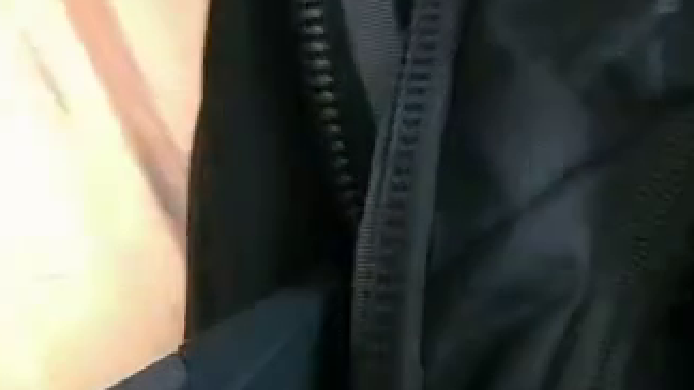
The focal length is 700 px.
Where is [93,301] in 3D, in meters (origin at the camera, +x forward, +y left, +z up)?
(0.168, 0.056, -0.024)

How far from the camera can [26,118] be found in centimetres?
17.6

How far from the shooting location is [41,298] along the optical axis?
167mm

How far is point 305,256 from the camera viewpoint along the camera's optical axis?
0.113 metres

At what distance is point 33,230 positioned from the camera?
0.557 ft

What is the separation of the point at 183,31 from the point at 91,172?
0.043 meters

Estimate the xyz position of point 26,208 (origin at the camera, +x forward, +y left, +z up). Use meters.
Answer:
(0.171, 0.071, -0.003)

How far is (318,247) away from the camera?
112mm

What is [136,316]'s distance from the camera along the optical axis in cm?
16.9

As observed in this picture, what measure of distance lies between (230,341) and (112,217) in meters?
0.104

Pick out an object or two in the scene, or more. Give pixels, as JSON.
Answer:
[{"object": "zipper", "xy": [386, 155]}]

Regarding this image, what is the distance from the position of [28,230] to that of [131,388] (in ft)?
0.367

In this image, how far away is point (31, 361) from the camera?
0.163 m

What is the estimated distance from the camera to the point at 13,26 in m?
0.181
